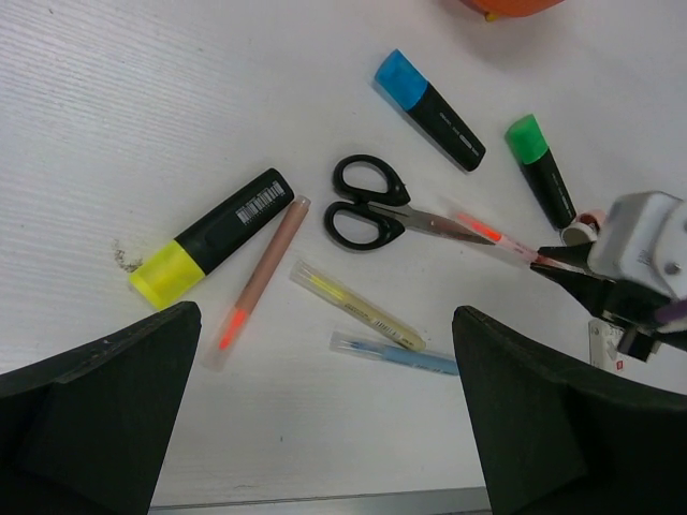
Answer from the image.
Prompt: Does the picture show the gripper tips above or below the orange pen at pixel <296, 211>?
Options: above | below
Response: below

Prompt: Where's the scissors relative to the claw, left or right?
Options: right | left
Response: right

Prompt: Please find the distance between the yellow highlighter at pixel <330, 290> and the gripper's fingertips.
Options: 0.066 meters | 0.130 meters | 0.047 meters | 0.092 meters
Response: 0.130 meters

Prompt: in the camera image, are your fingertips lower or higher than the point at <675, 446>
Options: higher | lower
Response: higher

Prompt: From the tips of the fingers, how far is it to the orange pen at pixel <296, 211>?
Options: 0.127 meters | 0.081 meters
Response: 0.127 meters

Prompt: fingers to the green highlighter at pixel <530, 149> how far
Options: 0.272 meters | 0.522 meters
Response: 0.272 meters

